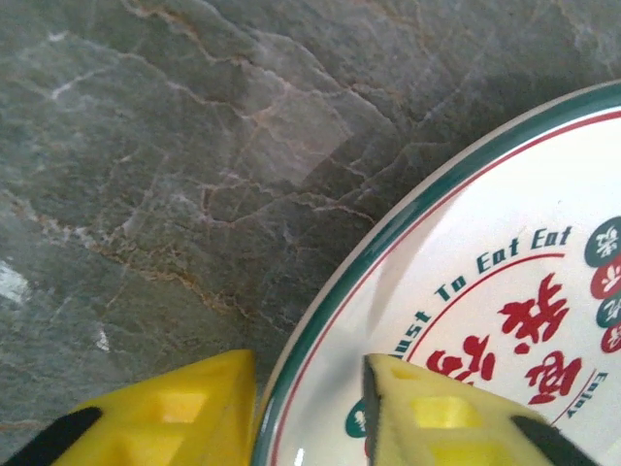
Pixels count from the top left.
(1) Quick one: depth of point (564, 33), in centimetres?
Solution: approx. 8.7 cm
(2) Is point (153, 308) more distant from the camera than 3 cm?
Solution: yes
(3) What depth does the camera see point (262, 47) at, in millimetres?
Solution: approx. 69 mm
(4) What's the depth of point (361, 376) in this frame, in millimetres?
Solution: approx. 91 mm
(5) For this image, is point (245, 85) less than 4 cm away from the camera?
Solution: no
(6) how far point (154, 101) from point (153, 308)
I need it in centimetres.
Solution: approx. 4.2 cm
